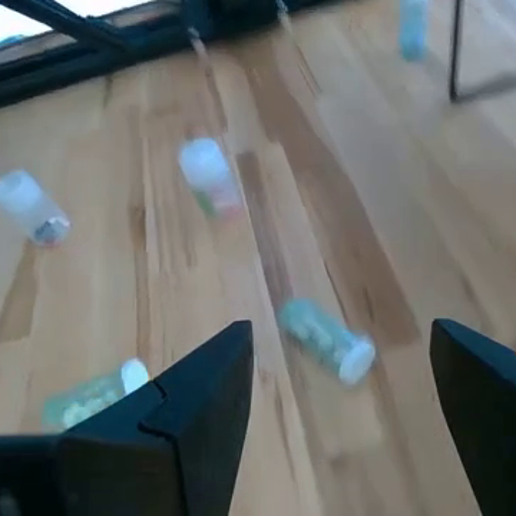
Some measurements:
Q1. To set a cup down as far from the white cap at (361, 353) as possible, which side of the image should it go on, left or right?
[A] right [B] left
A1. [B] left

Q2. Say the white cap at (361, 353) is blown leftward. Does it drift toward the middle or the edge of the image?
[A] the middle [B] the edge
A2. [A] the middle

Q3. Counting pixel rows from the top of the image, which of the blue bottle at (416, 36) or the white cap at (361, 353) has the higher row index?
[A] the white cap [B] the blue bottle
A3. [A] the white cap

